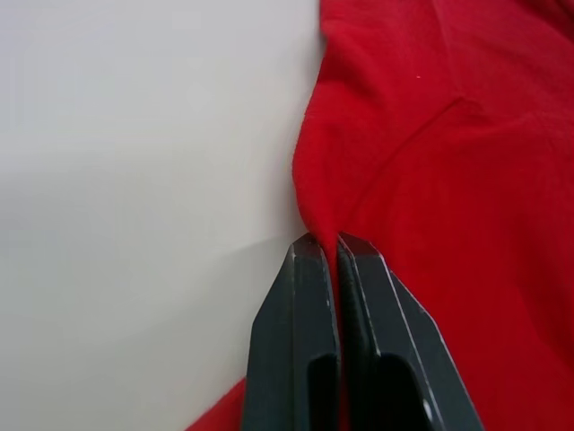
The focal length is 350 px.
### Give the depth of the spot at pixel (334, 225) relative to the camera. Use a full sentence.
Measured from the camera, the spot at pixel (334, 225) is 3.8 inches away.

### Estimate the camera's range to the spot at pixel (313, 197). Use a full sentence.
In camera coordinates, the spot at pixel (313, 197) has a depth of 4.0 inches.

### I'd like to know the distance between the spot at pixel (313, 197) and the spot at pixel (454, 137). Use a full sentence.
The real-world distance between the spot at pixel (313, 197) and the spot at pixel (454, 137) is approximately 2.7 inches.

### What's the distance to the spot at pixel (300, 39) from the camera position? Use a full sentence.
The range from the camera to the spot at pixel (300, 39) is 6.3 inches.

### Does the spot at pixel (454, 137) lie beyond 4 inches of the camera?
Yep.

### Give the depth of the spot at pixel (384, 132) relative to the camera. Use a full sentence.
From the viewpoint of this photo, the spot at pixel (384, 132) is 4.7 inches away.

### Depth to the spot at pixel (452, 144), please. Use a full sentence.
Looking through the camera, the spot at pixel (452, 144) is about 5.2 inches away.

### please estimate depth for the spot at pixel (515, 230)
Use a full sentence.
The estimated depth of the spot at pixel (515, 230) from the camera is 4.7 inches.

